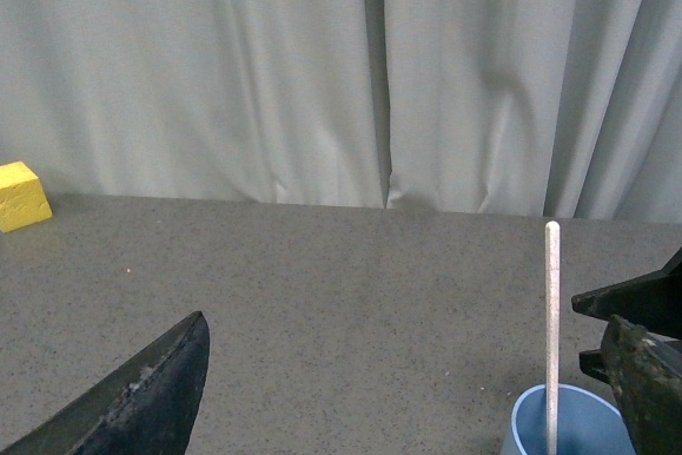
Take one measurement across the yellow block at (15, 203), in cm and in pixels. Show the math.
Real size ≈ 8.2 cm
Opposite edges: (3, 165), (24, 227)
Apparent size = sqrt((24 - 3)^2 + (227 - 165)^2) = 65 px
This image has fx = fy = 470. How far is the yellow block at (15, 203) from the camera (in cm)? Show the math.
Depth = focal length * real size / apparent size = 470 * 8.2 / 65 = 59.3 cm
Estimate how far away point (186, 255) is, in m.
0.575
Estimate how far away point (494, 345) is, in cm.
47.8
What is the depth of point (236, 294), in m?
0.521
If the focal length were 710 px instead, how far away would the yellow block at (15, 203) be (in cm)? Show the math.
Depth = focal length * real size / apparent size = 710 * 8.2 / 65 = 89.6 cm
